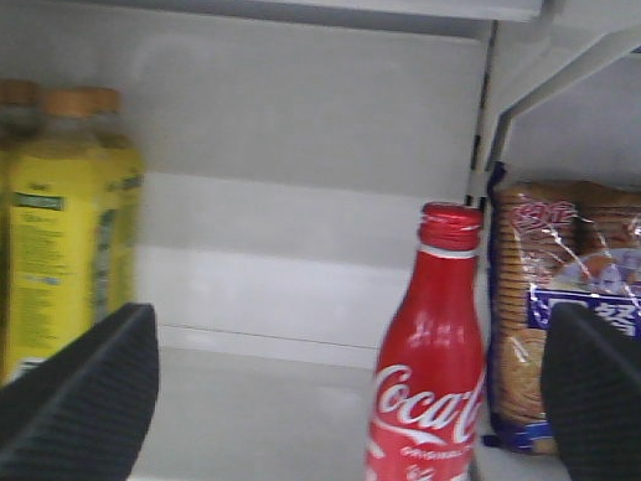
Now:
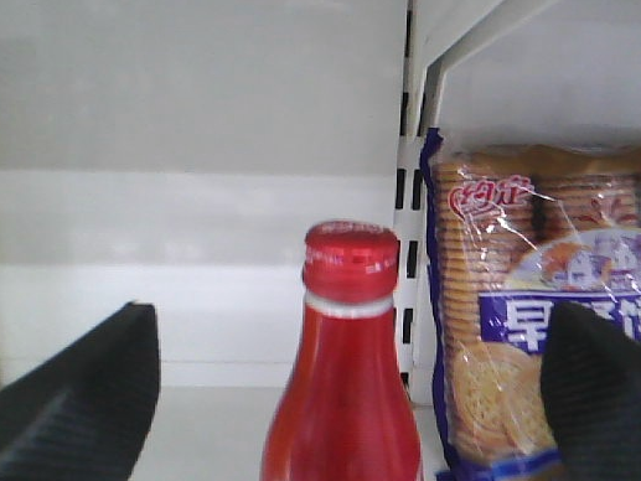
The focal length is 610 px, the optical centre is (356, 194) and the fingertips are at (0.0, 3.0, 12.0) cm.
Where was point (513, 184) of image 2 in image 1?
[561, 208]
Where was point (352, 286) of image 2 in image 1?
[450, 237]
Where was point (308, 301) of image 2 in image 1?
[420, 248]
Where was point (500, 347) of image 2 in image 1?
[542, 333]
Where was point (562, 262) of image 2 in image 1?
[595, 271]
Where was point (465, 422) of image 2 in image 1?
[509, 392]
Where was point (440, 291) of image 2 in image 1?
[496, 290]
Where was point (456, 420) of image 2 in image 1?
[502, 392]
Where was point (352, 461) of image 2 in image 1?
[441, 352]
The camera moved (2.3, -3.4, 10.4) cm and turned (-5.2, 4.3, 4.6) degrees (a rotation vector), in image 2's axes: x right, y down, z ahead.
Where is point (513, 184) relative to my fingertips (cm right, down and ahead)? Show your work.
In image 1: (561, 208)
Lens distortion: small
Corrected for the turn = (561, 208) rotated by (5.2, -4.3, -4.6) degrees = (510, 139)
Disparity in y = 139 - 184 = -45 px
Pixels from centre = 139 - 194 = -55 px
Depth = (focal length * move down - pixels from centre * move ahead) / disparity = (610 * (-3.4) - (-55) * 10.4) / (-45) = (-2074 - (-572)) / (-45) = -1502 / (-45) = 33.4 cm
Right of the camera = (x - centre x) * depth / focal length = (513 - 356) * 33.4 / 610 = 8.6 cm
Down from the camera = (y - centre y) * depth / focal length = (184 - 194) * 33.4 / 610 = -0.5 cm
From the fingertips = (right, down, depth) - fingertips = (8.6, -0.5, 33.4) - (0.0, 3.0, 12.0) = (8.6, -3.5, 21.4) cm
Between the fingers? no
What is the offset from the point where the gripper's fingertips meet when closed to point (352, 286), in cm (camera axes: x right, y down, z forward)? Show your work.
In image 1: (450, 237)
Lens distortion: small
Corrected for the turn = (450, 237) rotated by (5.2, -4.3, -4.6) degrees = (404, 176)
Disparity in y = 176 - 286 = -110 px
Pixels from centre = 176 - 194 = -18 px
Depth = (focal length * move down - pixels from centre * move ahead) / disparity = (610 * (-3.4) - (-18) * 10.4) / (-110) = (-2074 - (-187.2)) / (-110) = -1886.8 / (-110) = 17.2 cm
Right of the camera = (x - centre x) * depth / focal length = (352 - 356) * 17.2 / 610 = -0.1 cm
Down from the camera = (y - centre y) * depth / focal length = (286 - 194) * 17.2 / 610 = 2.6 cm
From the fingertips = (right, down, depth) - fingertips = (-0.1, 2.6, 17.2) - (0.0, 3.0, 12.0) = (-0.1, -0.4, 5.2) cm
Between the fingers? no
